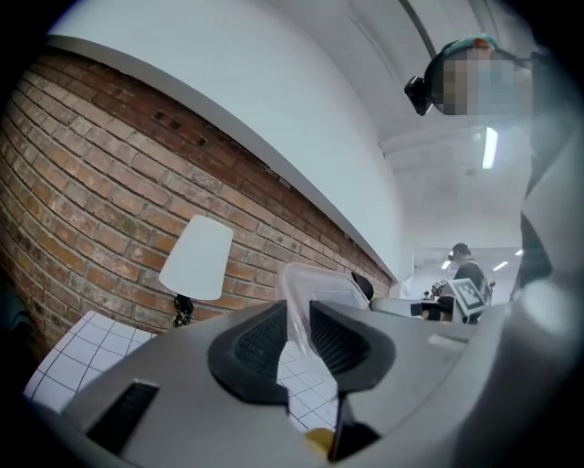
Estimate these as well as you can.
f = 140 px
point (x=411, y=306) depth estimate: 13.7 cm
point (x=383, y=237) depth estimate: 120.5 cm
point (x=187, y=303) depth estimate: 27.7 cm
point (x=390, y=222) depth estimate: 141.0 cm
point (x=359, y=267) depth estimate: 113.4 cm
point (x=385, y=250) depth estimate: 125.4 cm
